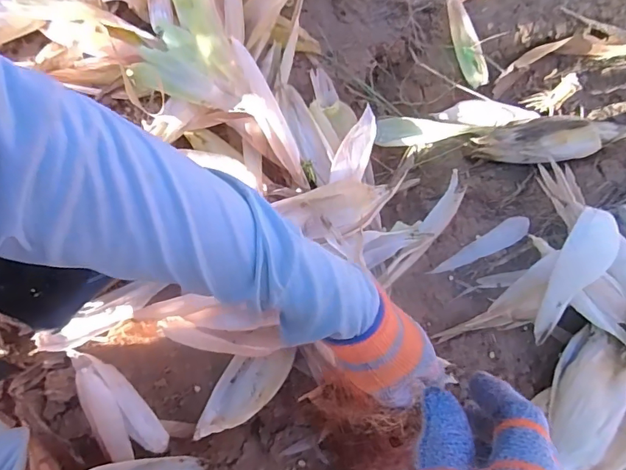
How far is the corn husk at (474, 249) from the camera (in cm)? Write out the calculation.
Edge pixels: (437, 274), (526, 217)
Actual size ≈ 16.9 cm
Size in pixels = √((526 - 437)² + (274 - 217)²) = 106 px
Focal length ≈ 460 px
Depth = focal length · actual size / size in pixels = 460 · 16.9 / 106 = 73.3 cm
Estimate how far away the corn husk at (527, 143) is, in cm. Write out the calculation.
Edge pixels: (469, 147), (599, 133)
Actual size ≈ 22.0 cm
Size in pixels = √((599 - 469)² + (147 - 133)²) = 131 px
Depth = focal length · actual size / size in pixels = 460 · 22.0 / 131 = 77.3 cm
